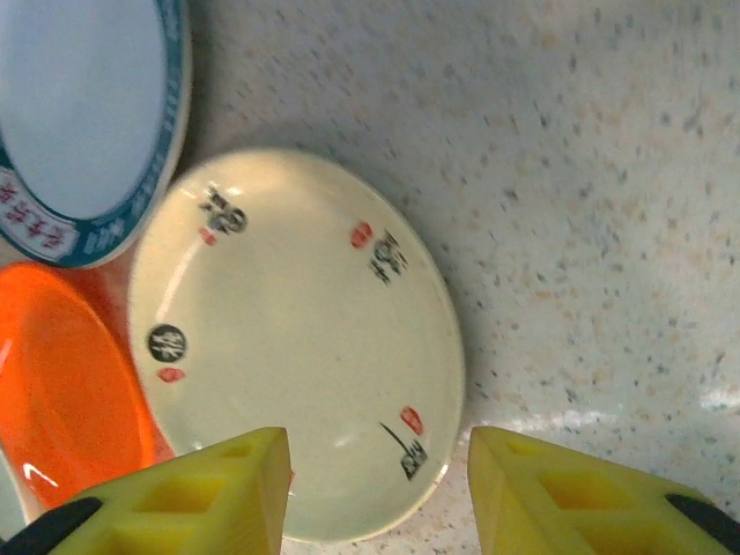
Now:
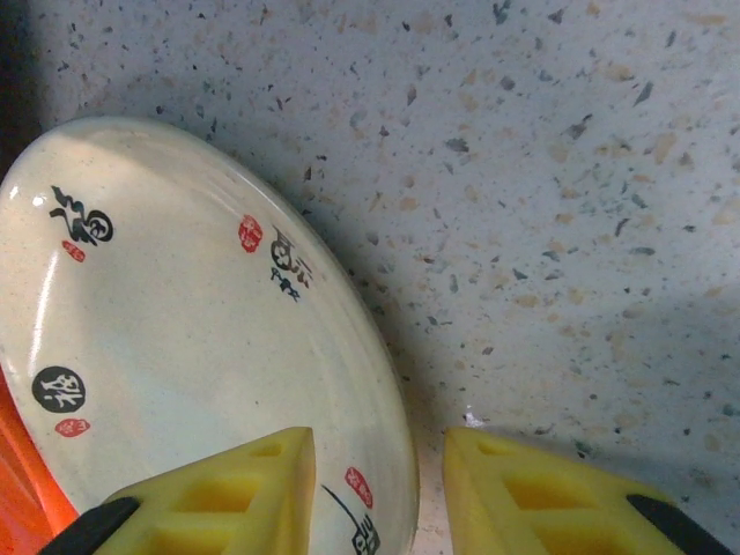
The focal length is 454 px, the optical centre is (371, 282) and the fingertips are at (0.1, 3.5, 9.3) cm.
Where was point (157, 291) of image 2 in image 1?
[271, 272]
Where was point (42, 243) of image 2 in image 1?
[186, 230]
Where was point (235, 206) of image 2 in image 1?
[354, 214]
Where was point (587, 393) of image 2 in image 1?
[577, 356]
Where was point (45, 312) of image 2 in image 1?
[174, 283]
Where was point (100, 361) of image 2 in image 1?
[205, 323]
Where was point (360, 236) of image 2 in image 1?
[437, 245]
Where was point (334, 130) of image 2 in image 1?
[429, 175]
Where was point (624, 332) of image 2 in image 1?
[602, 317]
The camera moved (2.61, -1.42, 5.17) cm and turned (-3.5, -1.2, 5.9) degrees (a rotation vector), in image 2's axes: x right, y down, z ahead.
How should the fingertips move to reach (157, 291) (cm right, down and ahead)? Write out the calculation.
In image 1: (271, 272)
Lens distortion: small
Corrected for the turn = (271, 272) rotated by (3.5, 1.2, -5.9) degrees = (279, 254)
Parallax in x = 279 - 157 = 122 px
Pixels from centre = 279 - 371 = -92 px
Depth = (focal length * move right - pixels from centre * move ahead) / parallax = (454 * 2.61 - (-92) * 5.17) / 122 = (1184.94 - (-475.64)) / 122 = 1660.58 / 122 = 13.6 cm
Right of the camera = (x - centre x) * depth / focal length = (157 - 371) * 13.6 / 454 = -6.4 cm
Down from the camera = (y - centre y) * depth / focal length = (291 - 282) * 13.6 / 454 = 0.3 cm
From the fingertips = (right, down, depth) - fingertips = (-6.4, 0.3, 13.6) - (0.1, 3.5, 9.3) = (-6.5, -3.2, 4.3) cm
Is that point where the fingertips would close? no
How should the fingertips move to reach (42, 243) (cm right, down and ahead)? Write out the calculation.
In image 1: (186, 230)
Lens distortion: small
Corrected for the turn = (186, 230) rotated by (3.5, 1.2, -5.9) degrees = (190, 221)
Parallax in x = 190 - 42 = 148 px
Pixels from centre = 190 - 371 = -181 px
Depth = (focal length * move right - pixels from centre * move ahead) / parallax = (454 * 2.61 - (-181) * 5.17) / 148 = (1184.94 - (-935.77)) / 148 = 2120.71 / 148 = 14.3 cm
Right of the camera = (x - centre x) * depth / focal length = (42 - 371) * 14.3 / 454 = -10.4 cm
Down from the camera = (y - centre y) * depth / focal length = (243 - 282) * 14.3 / 454 = -1.2 cm
From the fingertips = (right, down, depth) - fingertips = (-10.4, -1.2, 14.3) - (0.1, 3.5, 9.3) = (-10.5, -4.7, 5.0) cm
Is that point where the fingertips would close? no
